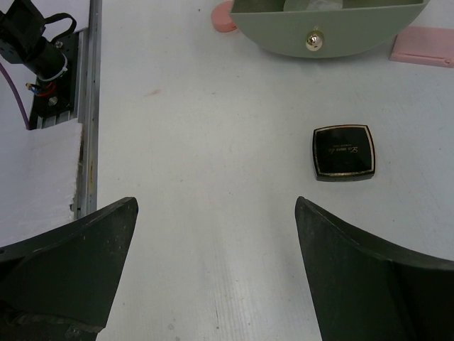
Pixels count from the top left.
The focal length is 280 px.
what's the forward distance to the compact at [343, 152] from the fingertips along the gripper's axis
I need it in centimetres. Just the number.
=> 14.0
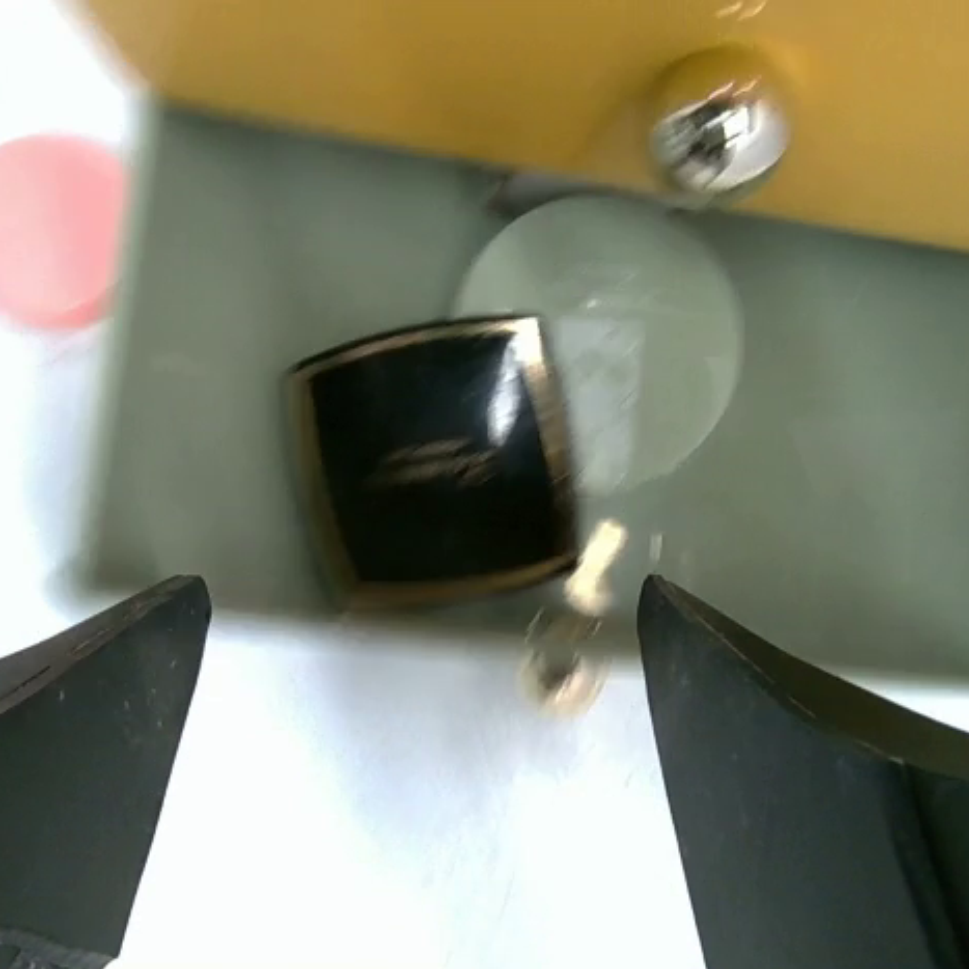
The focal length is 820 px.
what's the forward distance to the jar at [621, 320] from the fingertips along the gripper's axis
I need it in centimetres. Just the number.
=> 9.3
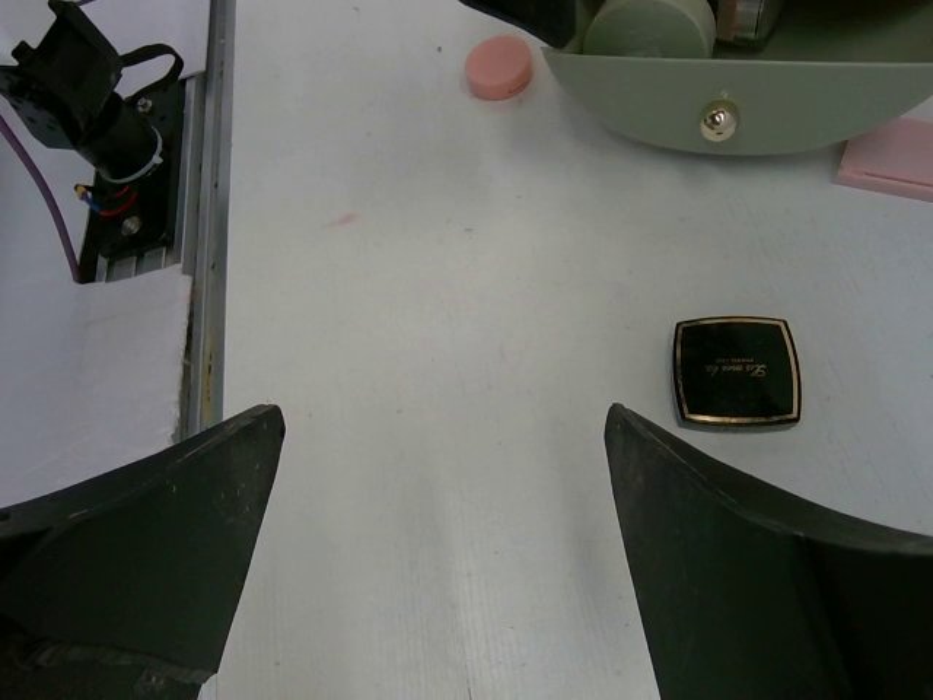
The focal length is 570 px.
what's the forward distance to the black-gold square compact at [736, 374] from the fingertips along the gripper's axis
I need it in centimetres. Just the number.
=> 11.6
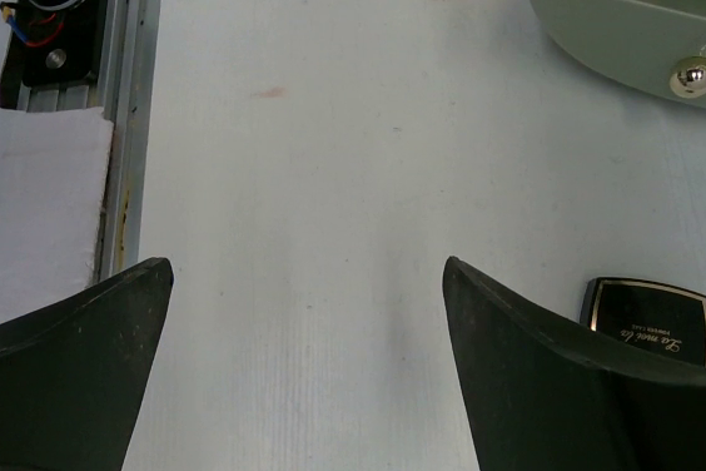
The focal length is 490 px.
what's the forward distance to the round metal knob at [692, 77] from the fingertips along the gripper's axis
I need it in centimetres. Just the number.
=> 15.4
